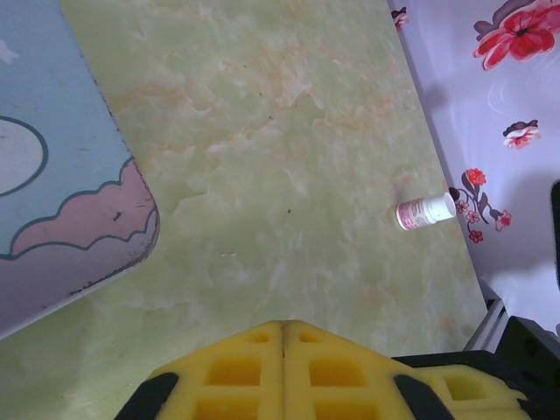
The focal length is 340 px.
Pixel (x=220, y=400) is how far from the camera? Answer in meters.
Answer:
0.058 meters
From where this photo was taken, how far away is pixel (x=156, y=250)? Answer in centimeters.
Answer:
17.1 centimeters
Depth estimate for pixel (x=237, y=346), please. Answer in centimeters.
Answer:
7.5 centimeters
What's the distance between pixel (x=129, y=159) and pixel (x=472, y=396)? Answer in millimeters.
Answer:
120 millimeters
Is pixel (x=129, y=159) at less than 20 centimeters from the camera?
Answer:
yes
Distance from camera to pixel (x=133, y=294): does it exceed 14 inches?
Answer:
no
